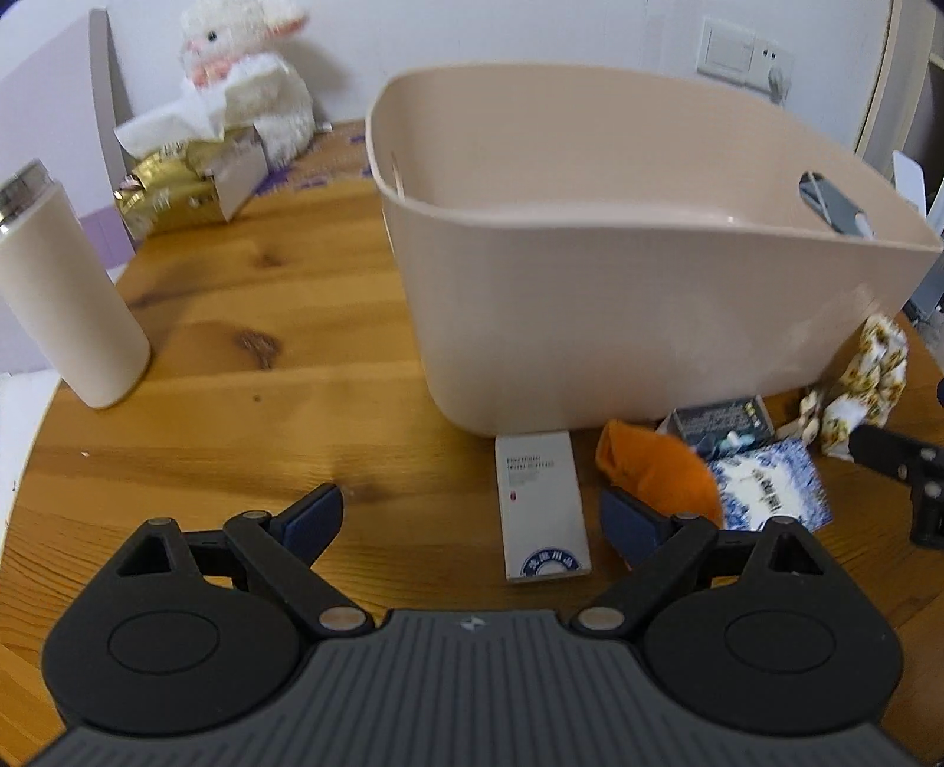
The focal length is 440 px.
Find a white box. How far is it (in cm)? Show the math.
Position in the image: (538, 494)
Edges: (500, 509), (580, 502)
Span in the image = √((580 − 500)² + (509 − 502)²) = 80 px
Actual span ≈ 3.2 cm
Distance from the camera = focal length × actual span / span in the image = 440 × 3.2 / 80 = 17.6 cm
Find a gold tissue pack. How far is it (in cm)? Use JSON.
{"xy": [184, 184], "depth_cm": 30.6}
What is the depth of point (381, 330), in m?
0.245
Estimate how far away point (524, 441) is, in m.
0.184
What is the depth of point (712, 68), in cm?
42.9
